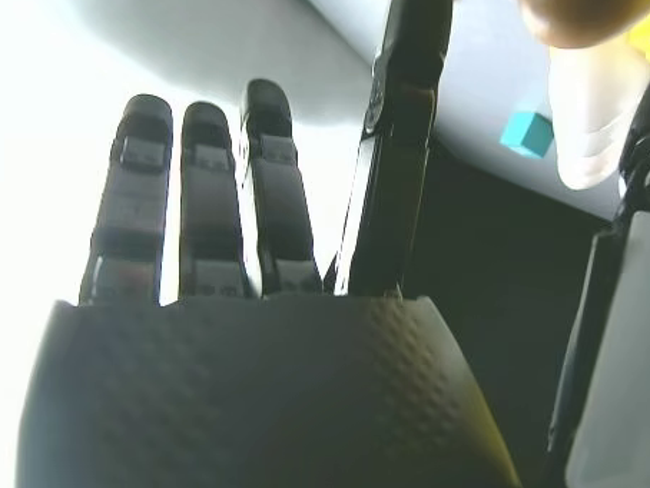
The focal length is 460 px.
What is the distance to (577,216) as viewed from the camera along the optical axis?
2.010 ft

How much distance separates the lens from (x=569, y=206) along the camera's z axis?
2.024 ft

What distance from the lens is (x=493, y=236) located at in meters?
0.640

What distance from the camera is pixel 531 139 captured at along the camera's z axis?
347 millimetres

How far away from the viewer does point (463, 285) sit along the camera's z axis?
63.9 cm

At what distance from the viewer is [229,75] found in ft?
1.124

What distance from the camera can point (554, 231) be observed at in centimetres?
62.0

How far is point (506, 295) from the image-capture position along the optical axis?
0.622 m

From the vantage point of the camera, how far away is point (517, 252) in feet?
2.061
